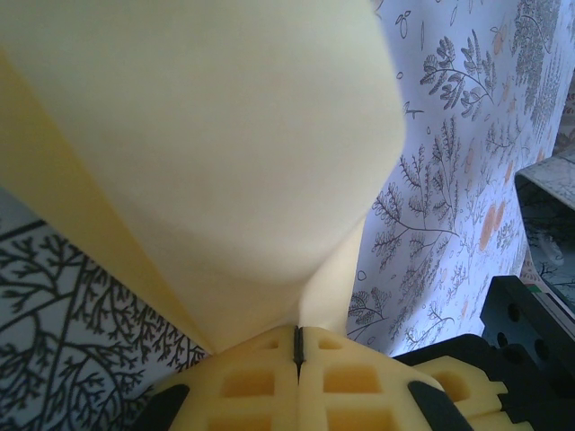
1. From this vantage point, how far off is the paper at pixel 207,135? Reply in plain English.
In camera coordinates, the paper at pixel 207,135 has a depth of 6.2 centimeters.
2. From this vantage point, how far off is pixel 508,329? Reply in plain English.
In camera coordinates, pixel 508,329 has a depth of 12.6 centimeters.
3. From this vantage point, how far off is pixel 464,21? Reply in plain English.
In camera coordinates, pixel 464,21 has a depth of 14.2 centimeters.
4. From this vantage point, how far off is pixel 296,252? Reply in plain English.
In camera coordinates, pixel 296,252 has a depth of 8.7 centimeters.
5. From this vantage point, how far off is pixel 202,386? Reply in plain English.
In camera coordinates, pixel 202,386 has a depth of 6.3 centimeters.
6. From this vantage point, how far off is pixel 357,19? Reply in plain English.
In camera coordinates, pixel 357,19 has a depth of 8.7 centimeters.
